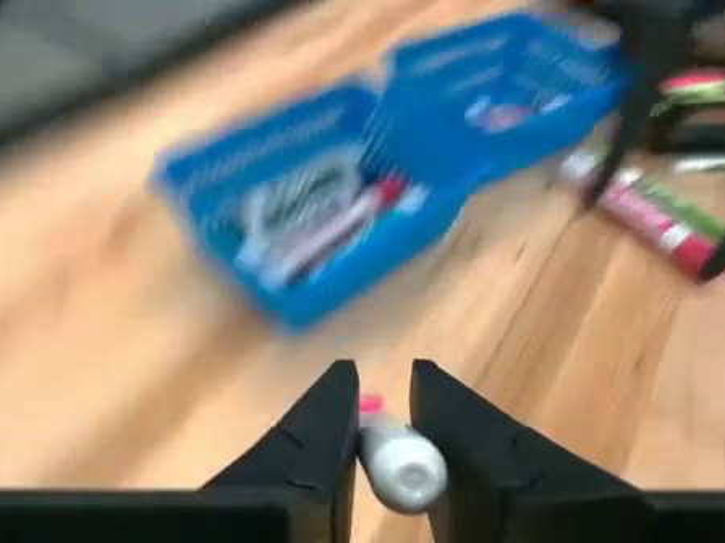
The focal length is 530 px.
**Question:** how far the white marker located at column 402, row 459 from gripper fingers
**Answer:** roughly 3.5 centimeters

